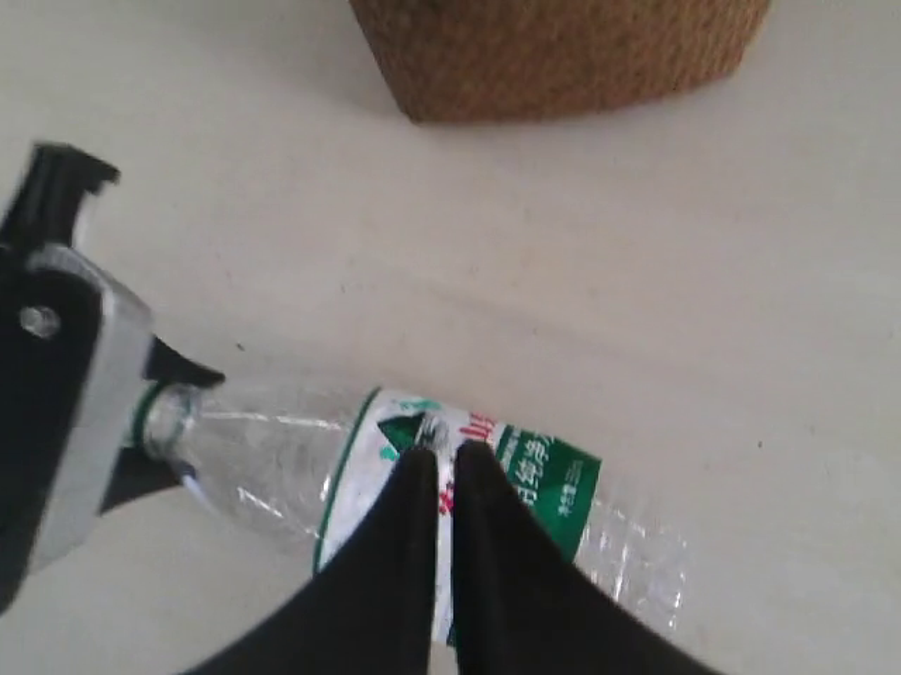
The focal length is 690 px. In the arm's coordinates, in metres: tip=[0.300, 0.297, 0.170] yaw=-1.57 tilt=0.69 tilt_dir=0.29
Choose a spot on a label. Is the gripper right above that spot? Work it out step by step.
Label: pixel (552, 474)
Spot straight below the gripper: (534, 513)
Offset right in the picture ≈ 0.011 m
Offset up in the picture ≈ 0.013 m
Picture right, in the arm's axes = (cos(yaw), sin(yaw)) = (cos(-1.57), sin(-1.57)) = (0.001, -1.000)
Picture up, in the arm's axes = (-sin(yaw), cos(yaw)) = (1.000, 0.001)
Move = offset right × picture right + offset up × picture up = 0.011 × (0.001, -1.000) + 0.013 × (1.000, 0.001) = (0.013, -0.011) m
Target = tip + move = (0.300, 0.297) + (0.013, -0.011) = (0.313, 0.286) m
Distance to move = √(0.013² + (-0.011)²) = 0.017 m
Lined up (within 0.02 m)? 0.017 < 0.02, so yes
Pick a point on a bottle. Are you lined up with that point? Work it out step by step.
Bottle: pixel (292, 460)
Spot straight below the gripper: (534, 513)
Offset right in the picture ≈ -0.088 m
Offset up in the picture ≈ 0.018 m
Picture right, in the arm's axes = (cos(yaw), sin(yaw)) = (cos(-1.57), sin(-1.57)) = (0.001, -1.000)
Picture up, in the arm's axes = (-sin(yaw), cos(yaw)) = (1.000, 0.001)
Move = offset right × picture right + offset up × picture up = -0.088 × (0.001, -1.000) + 0.018 × (1.000, 0.001) = (0.018, 0.088) m
Target = tip + move = (0.300, 0.297) + (0.018, 0.088) = (0.318, 0.385) m
Distance to move = √(0.018² + 0.088²) = 0.090 m
Lined up (within 0.02 m)? 0.090 ≥ 0.02, so no
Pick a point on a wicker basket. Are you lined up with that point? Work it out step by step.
Wicker basket: pixel (458, 59)
Spot straight below the gripper: (534, 513)
Offset right in the picture ≈ -0.022 m
Offset up in the picture ≈ 0.178 m
Picture right, in the arm's axes = (cos(yaw), sin(yaw)) = (cos(-1.57), sin(-1.57)) = (0.001, -1.000)
Picture up, in the arm's axes = (-sin(yaw), cos(yaw)) = (1.000, 0.001)
Move = offset right × picture right + offset up × picture up = -0.022 × (0.001, -1.000) + 0.178 × (1.000, 0.001) = (0.178, 0.022) m
Target = tip + move = (0.300, 0.297) + (0.178, 0.022) = (0.478, 0.319) m
Distance to move = √(0.178² + 0.022²) = 0.179 m
Lined up (within 0.02 m)? 0.179 ≥ 0.02, so no
